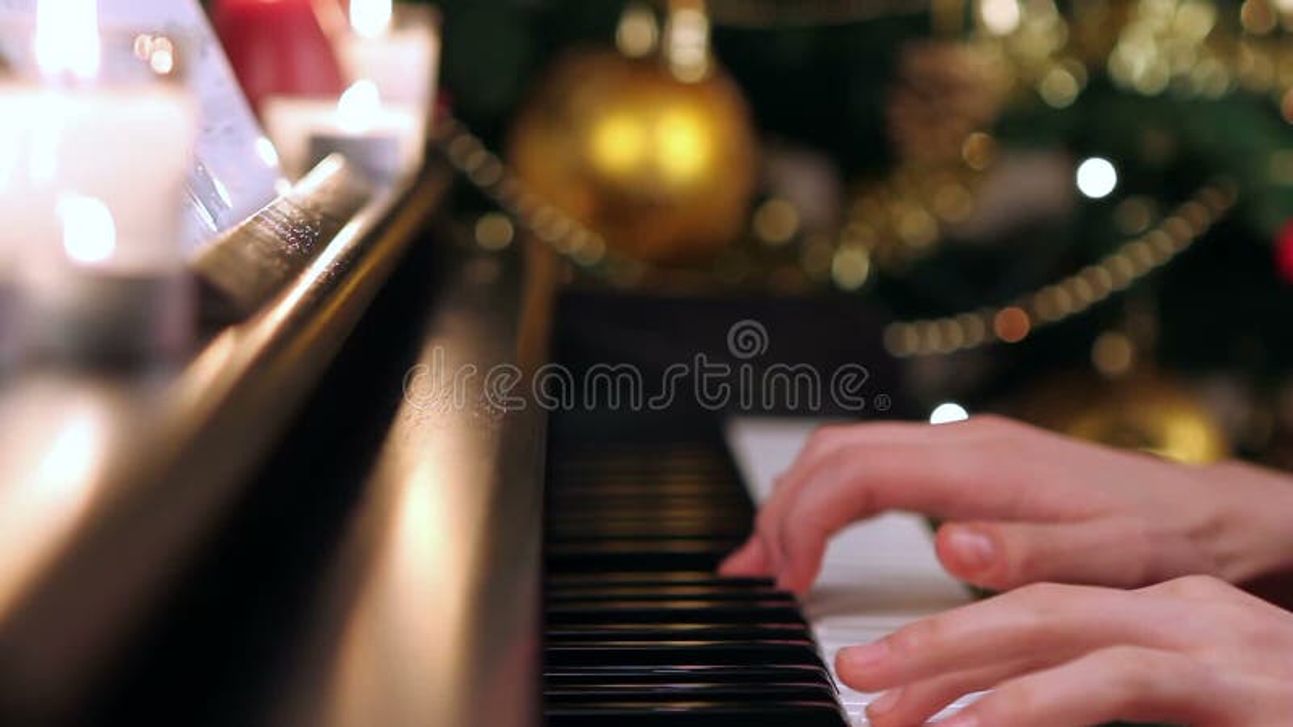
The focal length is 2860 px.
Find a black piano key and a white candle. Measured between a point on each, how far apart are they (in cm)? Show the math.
Black piano key: pixel (689, 692), depth ≈ 87.4 cm
White candle: pixel (346, 133), depth ≈ 114.9 cm
Difference across the image ≈ 23.5 cm
Depth difference = 114.9 − 87.4 = 27.5 cm
Distance = √(difference across the image² + depth difference²) = √(23.5² + 27.5²) = 36.2 cm
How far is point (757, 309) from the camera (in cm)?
137.5
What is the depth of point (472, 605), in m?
0.749
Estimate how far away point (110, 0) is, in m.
1.004
